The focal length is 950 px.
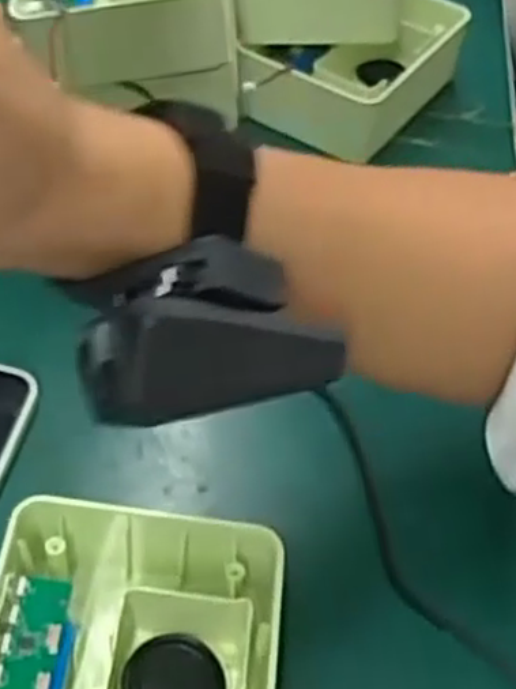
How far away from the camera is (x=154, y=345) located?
222mm

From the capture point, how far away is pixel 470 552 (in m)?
0.431

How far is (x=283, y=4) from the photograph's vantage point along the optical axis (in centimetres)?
56.3

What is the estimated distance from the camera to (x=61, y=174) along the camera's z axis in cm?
20.9

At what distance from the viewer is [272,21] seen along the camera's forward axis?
57.2 centimetres

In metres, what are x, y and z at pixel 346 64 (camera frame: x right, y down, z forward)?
(0.060, -0.192, 0.639)

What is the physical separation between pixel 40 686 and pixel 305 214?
7.59 inches

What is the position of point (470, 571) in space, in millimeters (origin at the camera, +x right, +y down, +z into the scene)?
(91, 97, 422)

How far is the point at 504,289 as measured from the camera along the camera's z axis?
1.132 feet

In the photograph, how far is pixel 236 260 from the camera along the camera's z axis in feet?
0.797

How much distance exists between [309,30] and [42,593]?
38.0 cm

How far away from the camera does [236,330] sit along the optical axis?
238 mm

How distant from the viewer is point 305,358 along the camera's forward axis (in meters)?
0.254

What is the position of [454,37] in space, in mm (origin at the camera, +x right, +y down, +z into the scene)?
(128, -201, 613)
